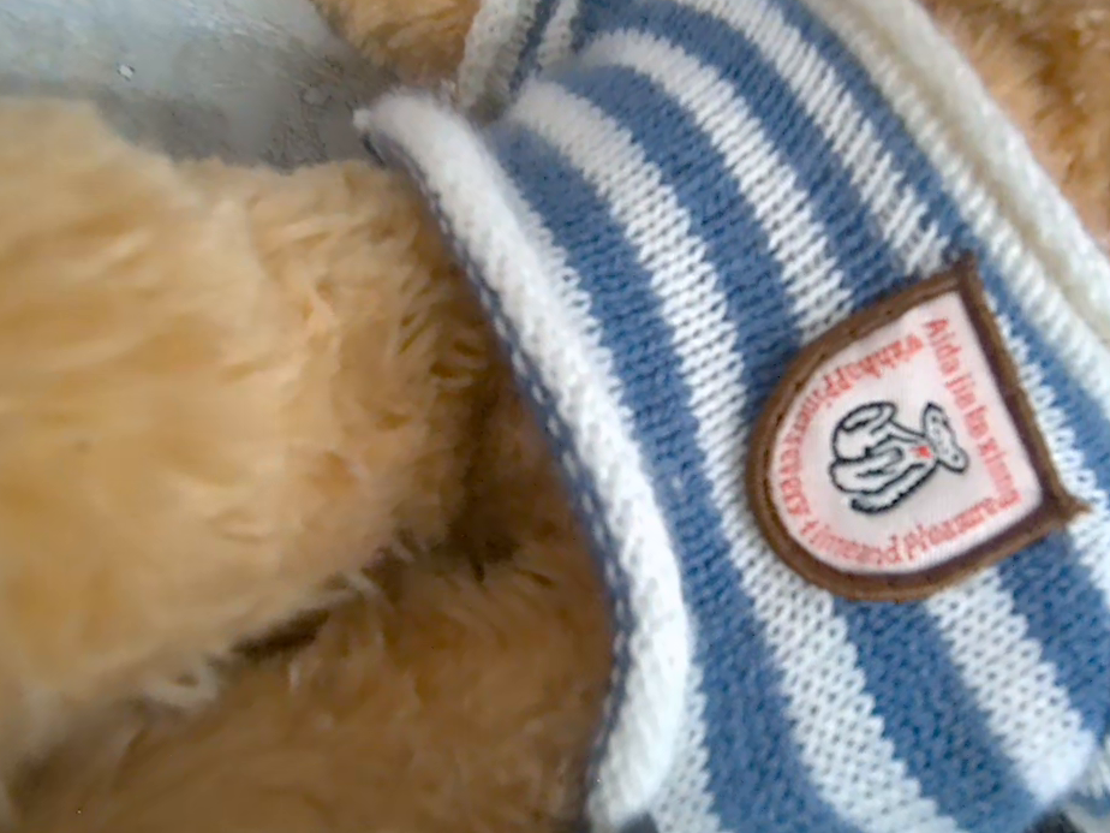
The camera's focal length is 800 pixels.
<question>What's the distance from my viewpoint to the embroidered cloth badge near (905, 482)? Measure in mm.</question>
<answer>92 mm</answer>
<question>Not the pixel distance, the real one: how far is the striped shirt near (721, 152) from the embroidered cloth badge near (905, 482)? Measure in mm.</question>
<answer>42 mm</answer>
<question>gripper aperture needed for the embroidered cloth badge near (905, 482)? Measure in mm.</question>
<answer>34 mm</answer>
